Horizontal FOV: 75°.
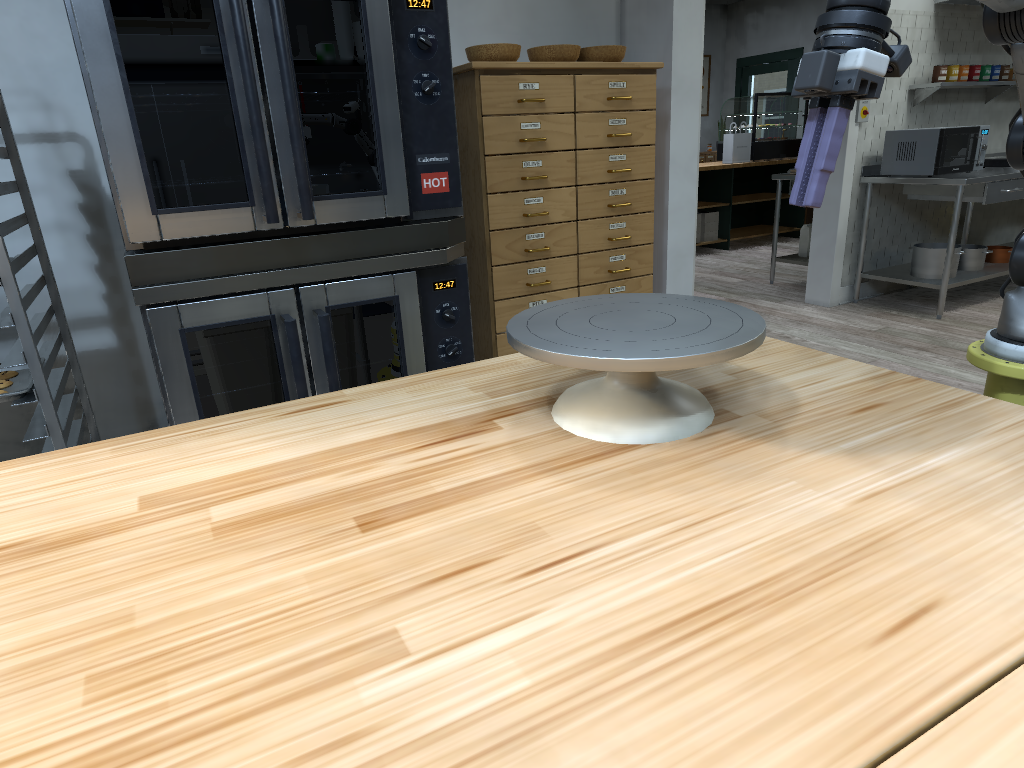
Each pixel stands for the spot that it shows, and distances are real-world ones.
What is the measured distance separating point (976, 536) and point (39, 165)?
298.7 centimetres

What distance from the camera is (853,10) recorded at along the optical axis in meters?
0.639

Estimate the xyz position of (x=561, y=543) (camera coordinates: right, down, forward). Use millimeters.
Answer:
(42, 135, 566)

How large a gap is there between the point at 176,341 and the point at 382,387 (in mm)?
1093

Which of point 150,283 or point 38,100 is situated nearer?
point 150,283

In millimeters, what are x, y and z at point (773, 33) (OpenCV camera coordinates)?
(3467, -4647, 8840)

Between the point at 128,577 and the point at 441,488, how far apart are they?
0.279 metres

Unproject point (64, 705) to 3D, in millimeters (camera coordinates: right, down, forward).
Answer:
(-285, 205, 425)

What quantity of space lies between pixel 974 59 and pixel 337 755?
6150 mm

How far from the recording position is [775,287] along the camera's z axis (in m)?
5.459

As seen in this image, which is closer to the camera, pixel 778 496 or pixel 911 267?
pixel 778 496

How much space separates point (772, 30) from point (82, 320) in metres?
9.206

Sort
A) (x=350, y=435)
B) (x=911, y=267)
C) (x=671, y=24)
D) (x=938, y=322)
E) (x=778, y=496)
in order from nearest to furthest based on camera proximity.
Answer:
(x=778, y=496) → (x=350, y=435) → (x=671, y=24) → (x=938, y=322) → (x=911, y=267)

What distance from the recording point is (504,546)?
1.857 ft

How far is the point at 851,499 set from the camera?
1.992ft

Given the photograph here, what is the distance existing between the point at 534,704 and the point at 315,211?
170.2 cm

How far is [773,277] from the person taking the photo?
556.2 centimetres

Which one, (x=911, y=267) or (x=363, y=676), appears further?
(x=911, y=267)

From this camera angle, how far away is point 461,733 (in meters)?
0.388

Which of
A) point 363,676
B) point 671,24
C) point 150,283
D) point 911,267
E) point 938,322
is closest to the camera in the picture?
point 363,676

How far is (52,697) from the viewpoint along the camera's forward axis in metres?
0.432

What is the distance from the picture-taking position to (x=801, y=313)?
465.3 centimetres

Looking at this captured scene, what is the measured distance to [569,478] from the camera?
26.52 inches
